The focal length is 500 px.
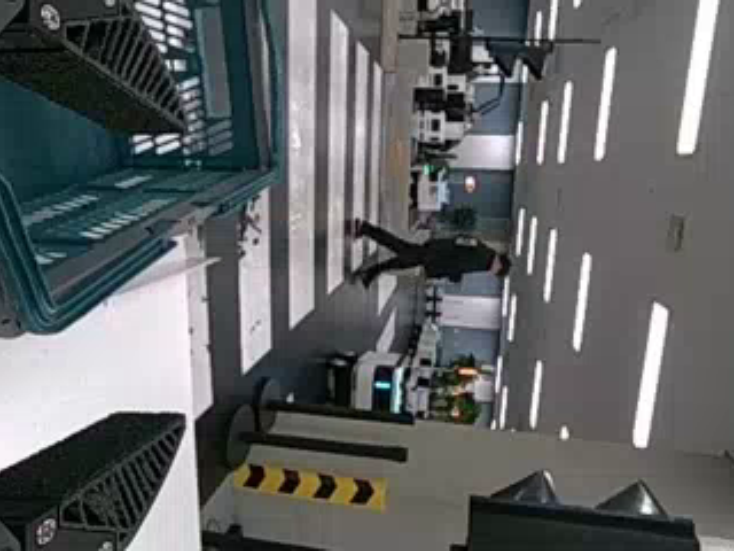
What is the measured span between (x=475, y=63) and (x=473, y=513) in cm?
978.0

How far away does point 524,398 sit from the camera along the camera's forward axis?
9500 mm

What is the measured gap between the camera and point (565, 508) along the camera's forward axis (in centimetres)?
164.7

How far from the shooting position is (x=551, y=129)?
30.039 feet

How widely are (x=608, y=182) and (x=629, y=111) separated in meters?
0.806

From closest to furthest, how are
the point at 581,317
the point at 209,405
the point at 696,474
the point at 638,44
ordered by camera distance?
the point at 209,405, the point at 696,474, the point at 638,44, the point at 581,317

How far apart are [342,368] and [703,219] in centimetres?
291.5

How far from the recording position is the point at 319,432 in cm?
309.7

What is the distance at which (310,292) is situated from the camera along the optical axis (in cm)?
373.8

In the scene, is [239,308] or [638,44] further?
[638,44]

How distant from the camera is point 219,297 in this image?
2295mm

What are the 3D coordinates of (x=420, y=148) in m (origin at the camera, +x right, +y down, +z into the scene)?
(1.053, -2.487, 9.687)

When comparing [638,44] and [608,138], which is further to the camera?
[608,138]

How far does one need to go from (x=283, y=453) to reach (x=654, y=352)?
2.983 m

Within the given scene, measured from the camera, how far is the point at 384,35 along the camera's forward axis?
18.994 feet

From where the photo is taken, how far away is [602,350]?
5.235 meters

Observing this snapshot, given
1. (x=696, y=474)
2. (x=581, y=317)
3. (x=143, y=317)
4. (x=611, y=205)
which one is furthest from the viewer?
(x=581, y=317)

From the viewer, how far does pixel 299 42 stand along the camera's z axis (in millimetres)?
3098

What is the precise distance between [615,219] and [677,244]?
5.113 feet

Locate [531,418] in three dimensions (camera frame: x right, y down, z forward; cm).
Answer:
(285.9, 250.3, 863.3)

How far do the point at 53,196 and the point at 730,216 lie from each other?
3565mm

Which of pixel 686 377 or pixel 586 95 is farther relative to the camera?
pixel 586 95

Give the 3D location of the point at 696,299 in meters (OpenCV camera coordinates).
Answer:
(2.216, 0.163, 3.303)
